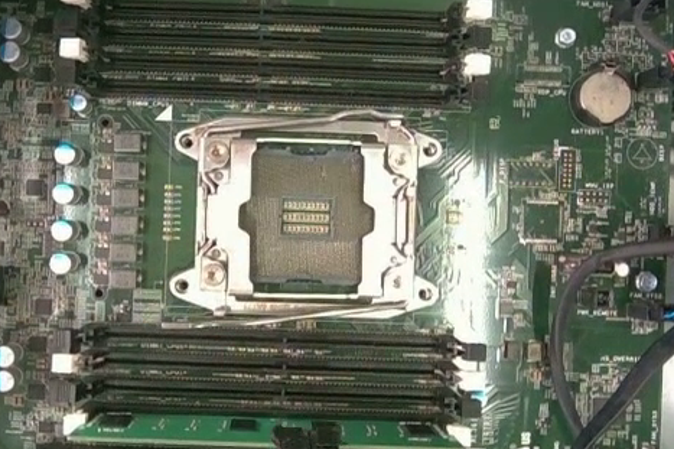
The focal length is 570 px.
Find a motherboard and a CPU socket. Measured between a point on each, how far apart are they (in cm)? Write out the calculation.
Motherboard: pixel (250, 208), depth ~ 21.9 cm
CPU socket: pixel (305, 227), depth ~ 22.0 cm
Gap in the image plane ~ 2.2 cm
Depth gap = 22.0 - 21.9 = 0.1 cm
Distance = sqrt(gap in the image plane**2 + depth gap**2) = sqrt(2.2**2 + 0.1**2) = 2.2 cm
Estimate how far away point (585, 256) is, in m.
0.223
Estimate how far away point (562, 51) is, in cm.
22.4
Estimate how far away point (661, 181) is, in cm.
22.5
